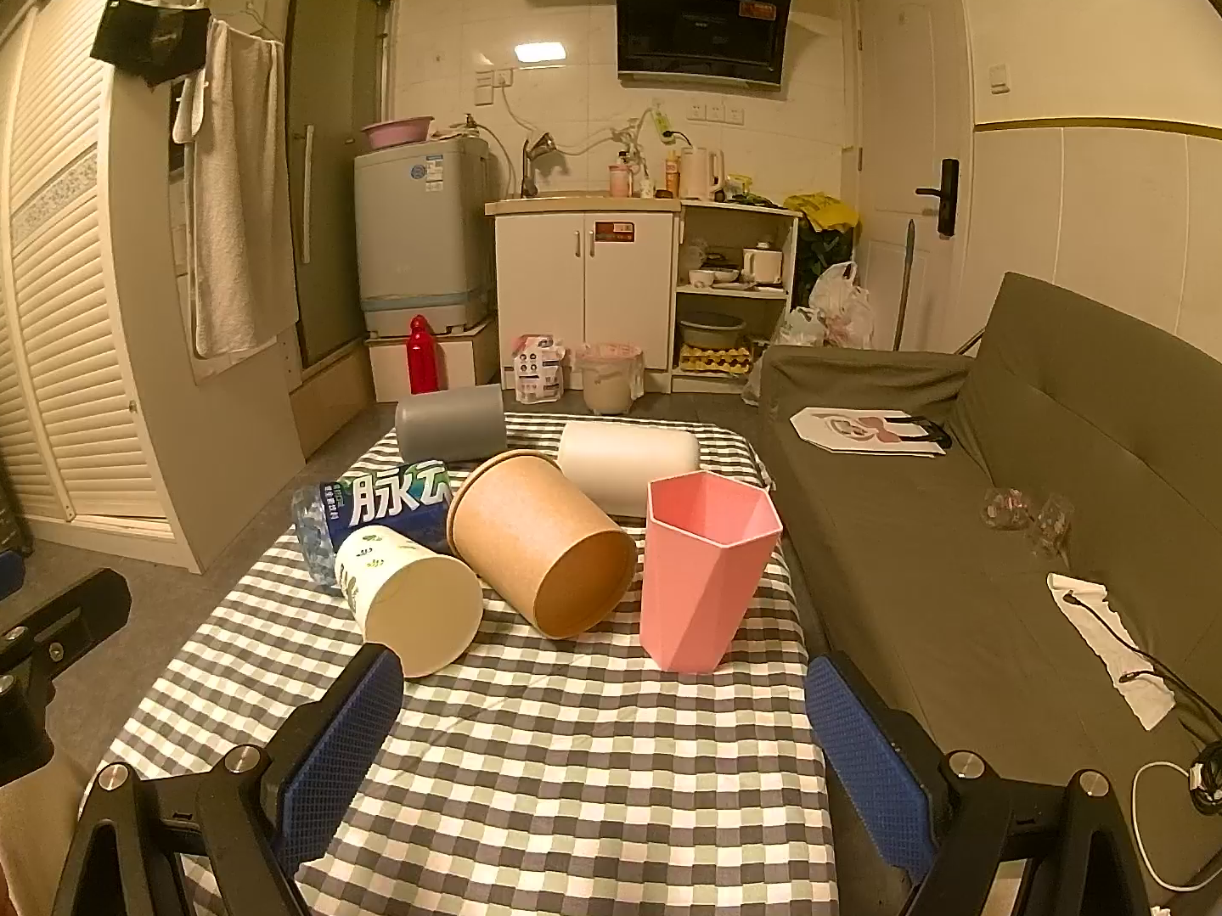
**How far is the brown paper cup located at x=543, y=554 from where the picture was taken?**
0.264 metres or so.

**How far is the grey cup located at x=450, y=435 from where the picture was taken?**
0.460 metres or so.

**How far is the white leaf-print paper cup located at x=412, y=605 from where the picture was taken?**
0.253 metres or so.

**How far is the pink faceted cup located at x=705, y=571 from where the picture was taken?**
0.230 metres or so.

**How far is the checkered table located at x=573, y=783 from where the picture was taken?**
0.217 metres or so.

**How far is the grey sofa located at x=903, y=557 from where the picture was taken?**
0.693 metres or so.

